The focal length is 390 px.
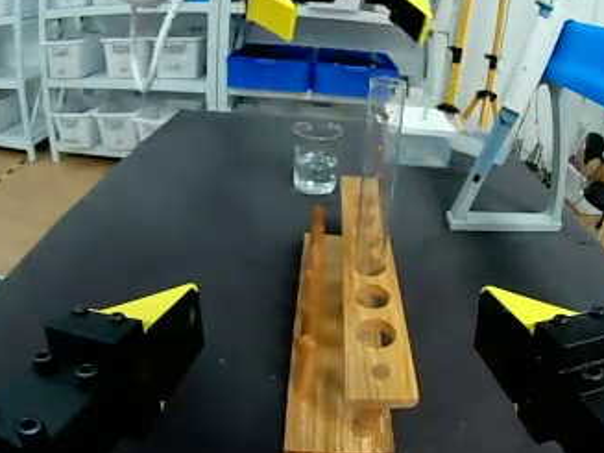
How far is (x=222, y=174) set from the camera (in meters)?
0.552

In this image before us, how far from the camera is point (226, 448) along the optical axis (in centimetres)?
22.4

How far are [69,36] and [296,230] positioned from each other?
9.046 feet

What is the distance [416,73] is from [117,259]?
230.8cm

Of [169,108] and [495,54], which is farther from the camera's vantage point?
[169,108]

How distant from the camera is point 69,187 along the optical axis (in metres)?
1.947

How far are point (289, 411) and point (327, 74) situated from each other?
1730mm

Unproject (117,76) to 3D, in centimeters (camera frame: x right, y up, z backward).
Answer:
(-106.6, 78.9, -190.9)

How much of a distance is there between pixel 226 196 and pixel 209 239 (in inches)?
3.69

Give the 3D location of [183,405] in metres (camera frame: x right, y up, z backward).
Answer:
(-0.085, -0.130, -0.249)

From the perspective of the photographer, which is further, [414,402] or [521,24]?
[521,24]

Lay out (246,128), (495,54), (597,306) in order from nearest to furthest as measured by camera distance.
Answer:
1. (597,306)
2. (246,128)
3. (495,54)

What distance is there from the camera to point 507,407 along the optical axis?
0.791ft

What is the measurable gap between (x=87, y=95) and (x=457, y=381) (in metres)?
2.730

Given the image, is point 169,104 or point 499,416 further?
point 169,104

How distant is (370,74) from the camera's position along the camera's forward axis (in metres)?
1.723

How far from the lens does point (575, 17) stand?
189.4cm

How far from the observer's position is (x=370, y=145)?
8.33 inches

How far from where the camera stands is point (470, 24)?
200.6 centimetres

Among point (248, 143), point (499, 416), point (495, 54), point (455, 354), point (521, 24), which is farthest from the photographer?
point (521, 24)

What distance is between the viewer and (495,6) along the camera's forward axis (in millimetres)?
1917

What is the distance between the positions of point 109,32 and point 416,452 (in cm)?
278.6

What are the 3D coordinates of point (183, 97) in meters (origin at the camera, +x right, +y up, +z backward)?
(-0.739, 0.763, -2.219)
